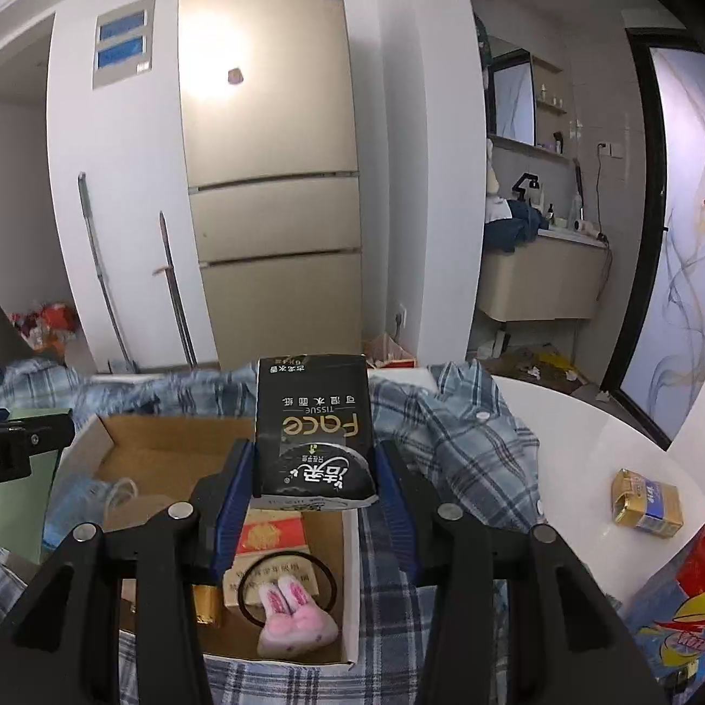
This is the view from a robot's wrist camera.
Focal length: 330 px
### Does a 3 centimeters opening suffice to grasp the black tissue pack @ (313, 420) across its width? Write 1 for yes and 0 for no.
0

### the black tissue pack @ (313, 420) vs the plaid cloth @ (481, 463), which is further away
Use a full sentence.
Of the pair the black tissue pack @ (313, 420) and the plaid cloth @ (481, 463), the one farther out is the plaid cloth.

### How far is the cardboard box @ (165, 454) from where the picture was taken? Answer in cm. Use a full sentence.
Measured from the camera, the cardboard box @ (165, 454) is 28.2 centimeters away.

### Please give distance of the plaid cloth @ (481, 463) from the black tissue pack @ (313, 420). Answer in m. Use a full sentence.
A string stretched from the plaid cloth @ (481, 463) to the black tissue pack @ (313, 420) would measure 0.152 meters.

